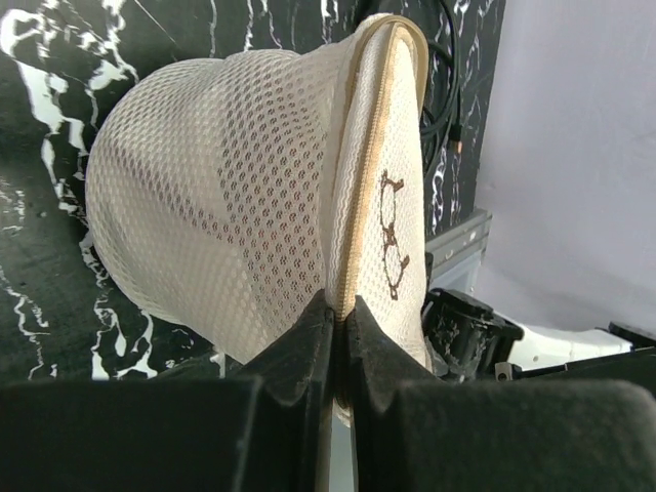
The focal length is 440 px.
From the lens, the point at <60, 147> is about 22 cm away.
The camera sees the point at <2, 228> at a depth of 21 cm.
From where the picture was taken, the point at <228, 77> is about 17 cm away.
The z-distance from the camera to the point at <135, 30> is 23 cm.
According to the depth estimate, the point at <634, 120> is 52 cm from the camera.
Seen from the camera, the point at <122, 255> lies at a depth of 20 cm.
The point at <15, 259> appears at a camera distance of 22 cm.
